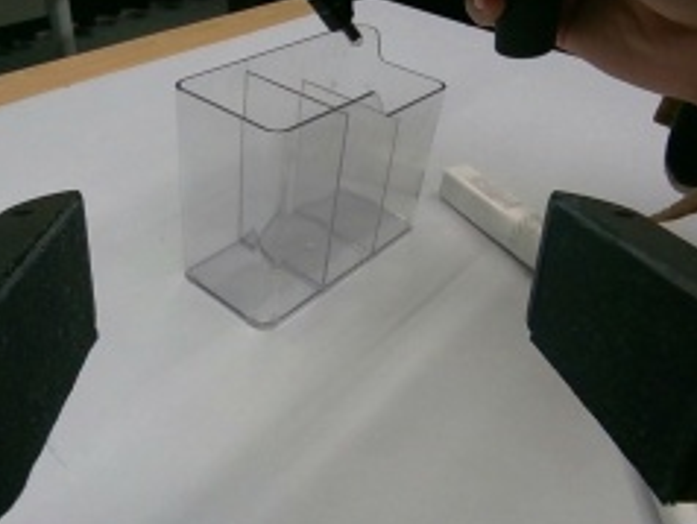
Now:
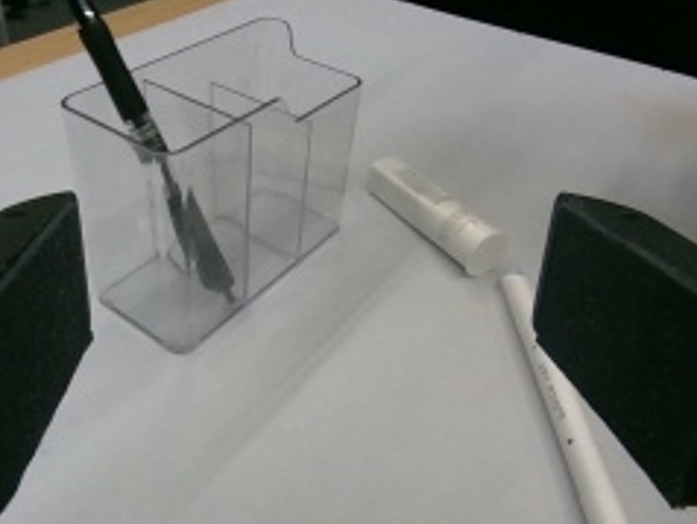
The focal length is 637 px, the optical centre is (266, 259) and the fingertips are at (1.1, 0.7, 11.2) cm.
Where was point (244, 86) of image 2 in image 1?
[332, 85]
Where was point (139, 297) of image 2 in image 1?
[224, 275]
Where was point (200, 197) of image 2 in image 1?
[294, 180]
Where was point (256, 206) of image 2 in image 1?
[339, 199]
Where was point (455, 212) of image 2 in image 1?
[526, 217]
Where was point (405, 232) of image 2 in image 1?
[475, 235]
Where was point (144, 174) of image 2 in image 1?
[248, 152]
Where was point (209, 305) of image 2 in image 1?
[290, 287]
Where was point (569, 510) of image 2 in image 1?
[638, 493]
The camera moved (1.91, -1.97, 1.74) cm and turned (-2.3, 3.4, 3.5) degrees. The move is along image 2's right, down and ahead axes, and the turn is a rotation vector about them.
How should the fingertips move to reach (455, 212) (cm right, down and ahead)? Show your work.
Match in image 1: (526, 217)
Lens distortion: small
Without the rotation = (526, 217) rotated by (2.3, -3.4, -3.5) degrees = (480, 178)
Parallax in y = 178 - 212 = -34 px
Pixels from centre = 178 - 259 = -81 px
Depth = (focal length × move down - pixels from centre × move ahead) / parallax = (637 × (-1.97) - (-81) × 1.74) / (-34) = (-1254.89 - (-140.94)) / (-34) = -1113.95 / (-34) = 32.8 cm
Right of the camera = (x - centre x) × depth / focal length = (455 - 266) × 32.8 / 637 = 9.7 cm
Down from the camera = (y - centre y) × depth / focal length = (212 - 259) × 32.8 / 637 = -2.4 cm
Offset = (right, down, depth) - fingertips = (9.7, -2.4, 32.8) - (1.1, 0.7, 11.2) = (8.6, -3.1, 21.6) cm
If I closed now, would that point be between the fingertips? no
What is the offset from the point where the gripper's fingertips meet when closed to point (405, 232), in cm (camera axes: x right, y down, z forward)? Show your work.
Match in image 1: (475, 235)
Lens distortion: small
Without the rotation = (475, 235) rotated by (2.3, -3.4, -3.5) degrees = (432, 199)
Parallax in y = 199 - 232 = -33 px
Pixels from centre = 199 - 259 = -60 px
Depth = (focal length × move down - pixels from centre × move ahead) / parallax = (637 × (-1.97) - (-60) × 1.74) / (-33) = (-1254.89 - (-104.4)) / (-33) = -1150.49 / (-33) = 34.9 cm
Right of the camera = (x - centre x) × depth / focal length = (405 - 266) × 34.9 / 637 = 7.6 cm
Down from the camera = (y - centre y) × depth / focal length = (232 - 259) × 34.9 / 637 = -1.5 cm
Offset = (right, down, depth) - fingertips = (7.6, -1.5, 34.9) - (1.1, 0.7, 11.2) = (6.5, -2.2, 23.7) cm
If I closed now, would that point be between the fingertips? no
